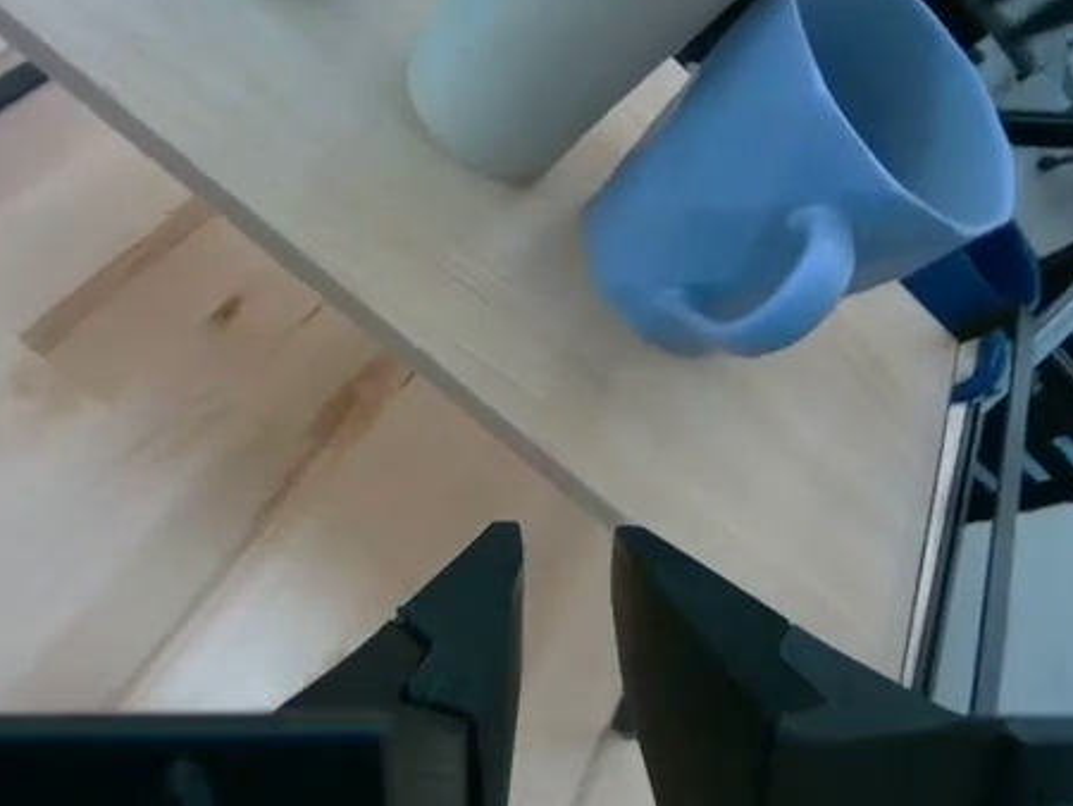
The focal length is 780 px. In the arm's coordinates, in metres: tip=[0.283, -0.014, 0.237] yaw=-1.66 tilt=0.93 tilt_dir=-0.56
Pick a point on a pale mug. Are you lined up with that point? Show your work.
Pale mug: pixel (807, 180)
Spot straight below the gripper: (202, 703)
Gap right in the image ≈ 0.074 m
Gap up in the image ≈ 0.104 m
Image right, in the arm's axes = (cos(yaw), sin(yaw)) = (cos(-1.66), sin(-1.66)) = (-0.089, -0.996)
Image up, in the arm's axes = (-sin(yaw), cos(yaw)) = (0.996, -0.089)
Move = gap right · image right + gap up · image up = 0.074 · (-0.089, -0.996) + 0.104 · (0.996, -0.089) = (0.097, -0.083) m
Target = tip + move = (0.283, -0.014) + (0.097, -0.083) = (0.380, -0.097) m
Length of the move = √(0.097² + (-0.083)²) = 0.128 m
Lined up (within 0.02 m)? 0.128 ≥ 0.02, so no
